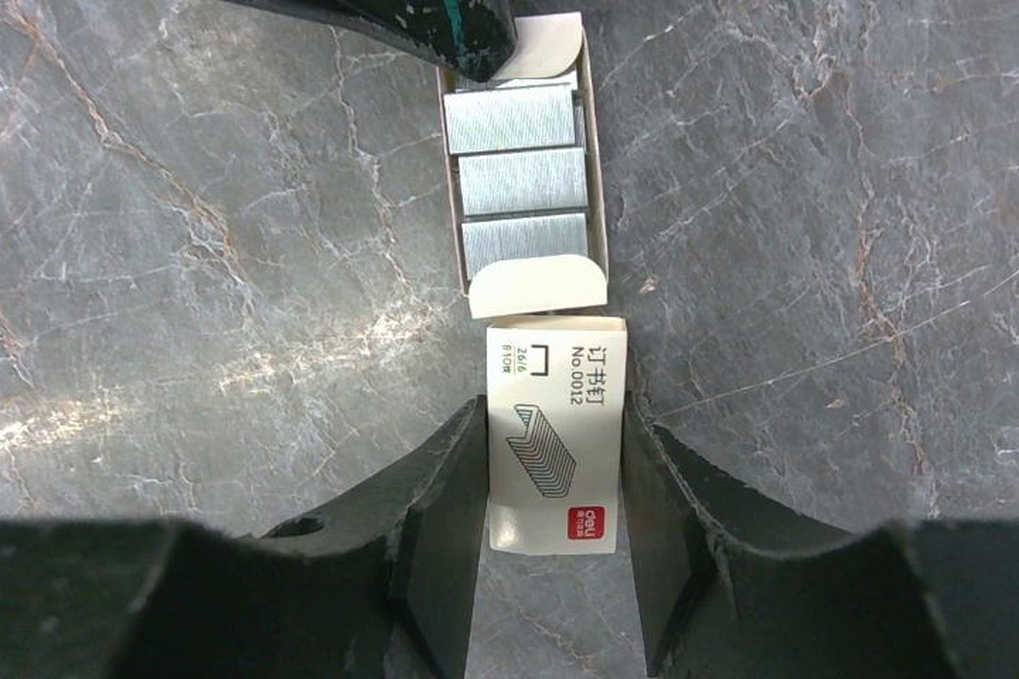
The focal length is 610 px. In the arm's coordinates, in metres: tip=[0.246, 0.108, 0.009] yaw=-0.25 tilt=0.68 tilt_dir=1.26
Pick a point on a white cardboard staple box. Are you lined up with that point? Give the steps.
White cardboard staple box: at (556, 354)
Spot straight below the gripper: (553, 410)
Gap right in the image ≈ 0.001 m
Gap up in the image ≈ 0.018 m
Image right, in the arm's axes = (cos(yaw), sin(yaw)) = (cos(-0.25), sin(-0.25)) = (0.969, -0.247)
Image up, in the arm's axes = (-sin(yaw), cos(yaw)) = (0.247, 0.969)
Move = gap right * image right + gap up * image up = 0.001 * (0.969, -0.247) + 0.018 * (0.247, 0.969) = (0.005, 0.017) m
New position = tip + move = (0.246, 0.108) + (0.005, 0.017) = (0.251, 0.125) m
Distance to move = sqrt(0.005^2 + 0.017^2) = 0.018 m
Lined up (within 0.02 m)? 0.018 < 0.02, so yes
